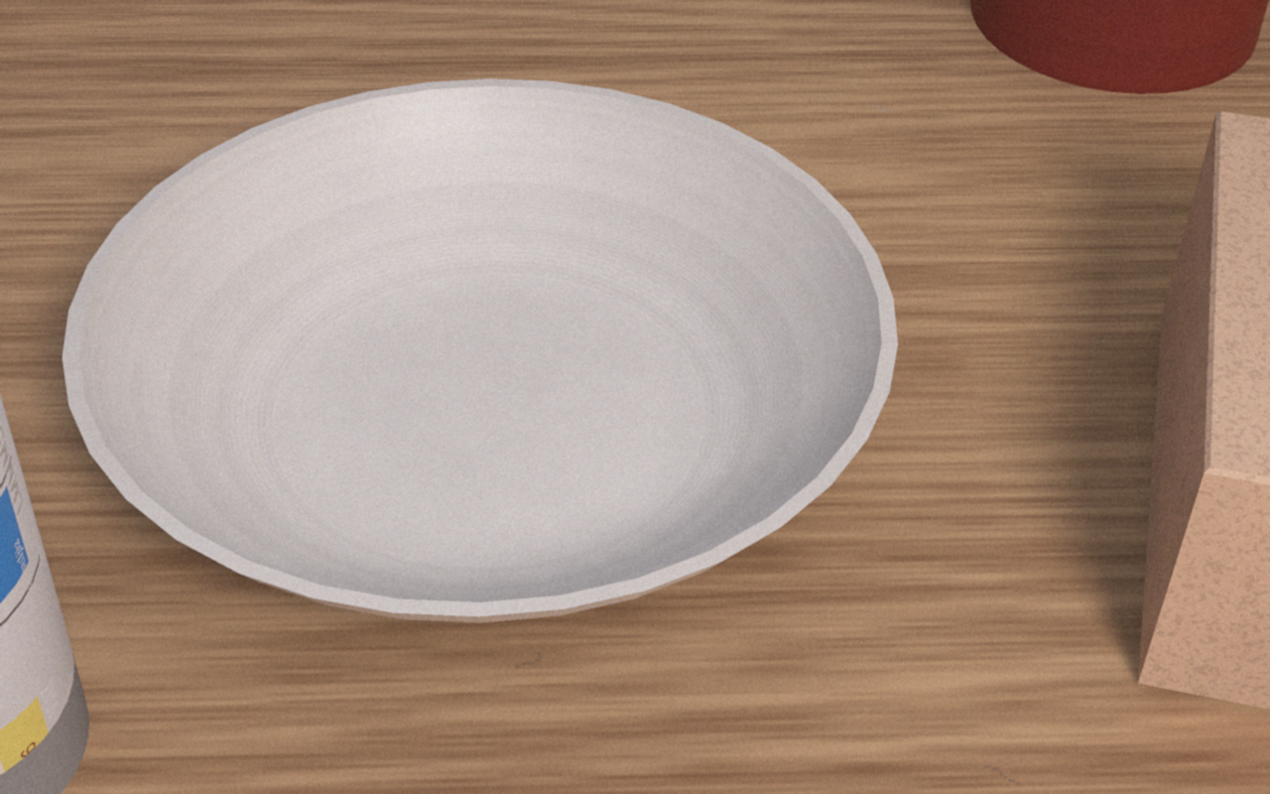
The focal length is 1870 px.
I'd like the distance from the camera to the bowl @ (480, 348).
around 39.1 cm
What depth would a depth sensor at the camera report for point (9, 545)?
around 27.8 cm
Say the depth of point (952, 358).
around 39.7 cm
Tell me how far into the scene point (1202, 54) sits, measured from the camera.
around 47.0 cm
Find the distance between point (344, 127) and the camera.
around 40.9 cm
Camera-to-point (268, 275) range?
around 39.5 cm
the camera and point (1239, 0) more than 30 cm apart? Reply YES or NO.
YES
